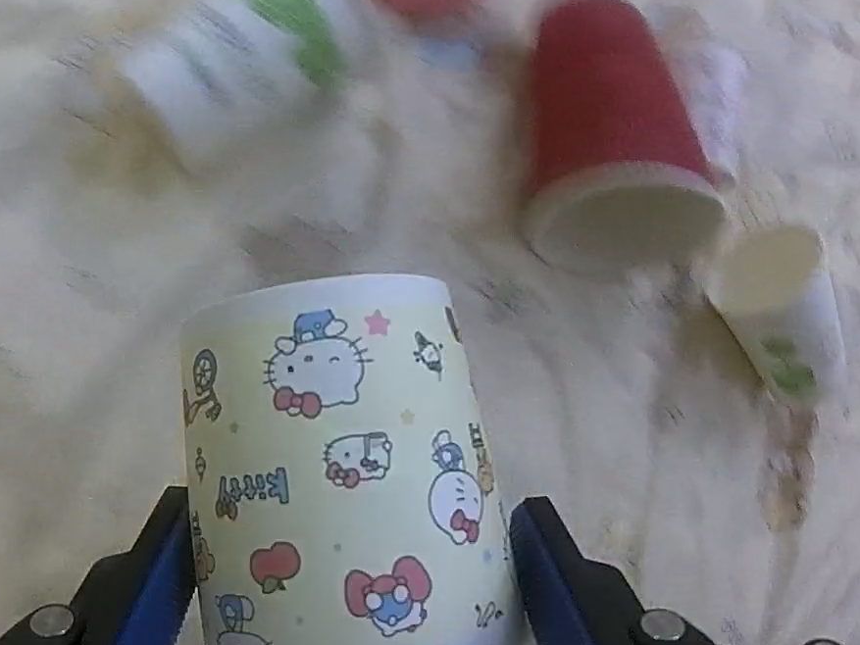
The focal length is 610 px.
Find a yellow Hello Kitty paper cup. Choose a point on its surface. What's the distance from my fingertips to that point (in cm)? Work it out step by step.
Where the fingertips would meet: pixel (354, 508), depth ≈ 13.1 cm
Yellow Hello Kitty paper cup: pixel (360, 605), depth ≈ 8.3 cm
Ahead = object depth − fingertip depth = 8.3 − 13.1 = -4.8 cm
Right of the fingertips ≈ 0.1 cm
Down from the fingertips ≈ 0.2 cm
Distance = √(ahead² + right² + down²) = √((-4.8)² + 0.1² + 0.2²) = 4.8 cm
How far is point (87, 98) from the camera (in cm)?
21.3
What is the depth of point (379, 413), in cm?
9.0
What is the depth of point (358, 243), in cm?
23.5
